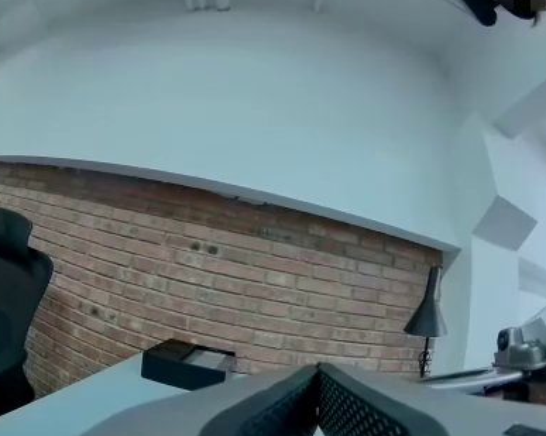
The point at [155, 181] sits 90.0 centimeters from the camera.
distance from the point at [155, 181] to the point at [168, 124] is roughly 23.5 centimeters
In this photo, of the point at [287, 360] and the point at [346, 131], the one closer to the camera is the point at [287, 360].
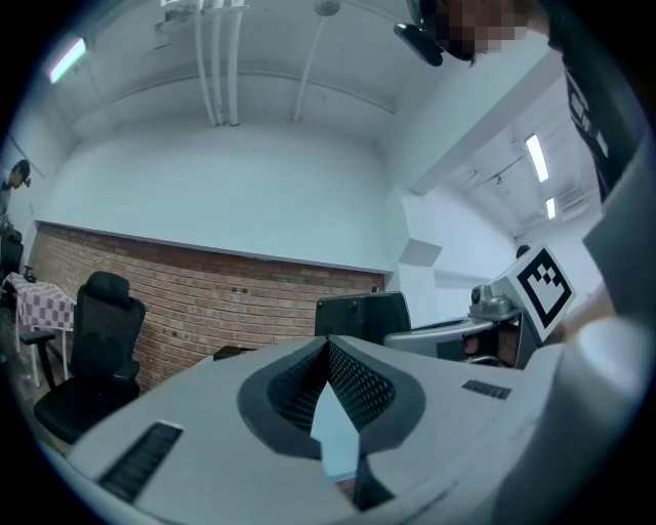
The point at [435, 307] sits 107.9 centimeters from the camera.
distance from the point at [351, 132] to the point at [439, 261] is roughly 180.9 centimeters
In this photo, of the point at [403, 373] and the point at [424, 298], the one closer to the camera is the point at [403, 373].
